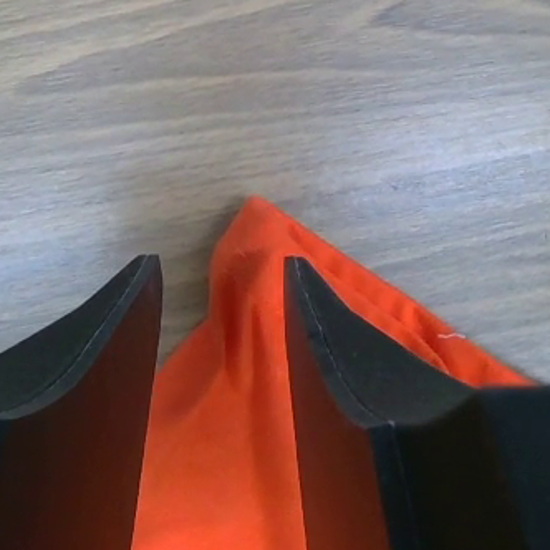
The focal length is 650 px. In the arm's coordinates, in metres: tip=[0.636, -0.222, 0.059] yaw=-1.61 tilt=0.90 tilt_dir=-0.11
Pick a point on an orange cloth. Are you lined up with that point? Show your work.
Orange cloth: pixel (219, 512)
Going straight down, the gripper lands at: (215, 259)
Offset right in the image ≈ 0.001 m
Offset up in the image ≈ -0.068 m
Image right, in the arm's axes = (cos(yaw), sin(yaw)) = (cos(-1.61), sin(-1.61)) = (-0.039, -0.999)
Image up, in the arm's axes = (-sin(yaw), cos(yaw)) = (0.999, -0.039)
Move = offset right × image right + offset up × image up = 0.001 × (-0.039, -0.999) + (-0.068) × (0.999, -0.039) = (-0.068, 0.002) m
Target = tip + move = (0.636, -0.222) + (-0.068, 0.002) = (0.568, -0.220) m
Length of the move = √((-0.068)² + 0.002²) = 0.068 m
Lined up (within 0.02 m)? 0.068 ≥ 0.02, so no
